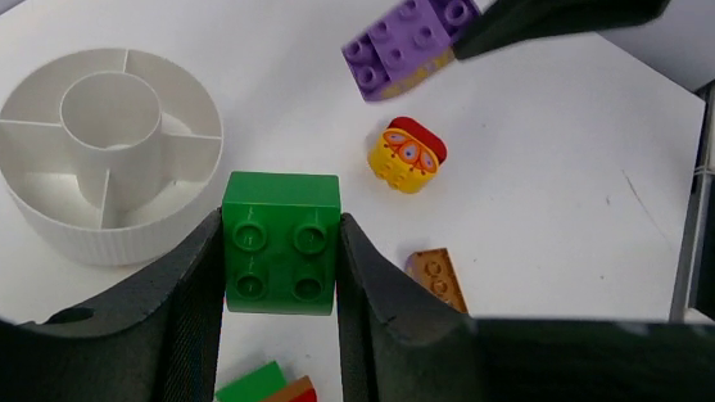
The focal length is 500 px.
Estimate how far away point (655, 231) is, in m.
0.543
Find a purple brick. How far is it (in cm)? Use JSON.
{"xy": [453, 5], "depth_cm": 21.7}
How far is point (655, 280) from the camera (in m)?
0.509
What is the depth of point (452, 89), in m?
0.577
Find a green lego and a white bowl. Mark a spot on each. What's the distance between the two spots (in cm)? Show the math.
Green lego: at (280, 217), depth ≈ 13.2 cm
White bowl: at (108, 134), depth ≈ 36.7 cm
Gap across the image ≈ 14.1 cm
Depth gap = 36.7 − 13.2 = 23.5 cm
Straight-line distance = √(gap across the image² + depth gap²) = √(14.1² + 23.5²) = 27.4 cm
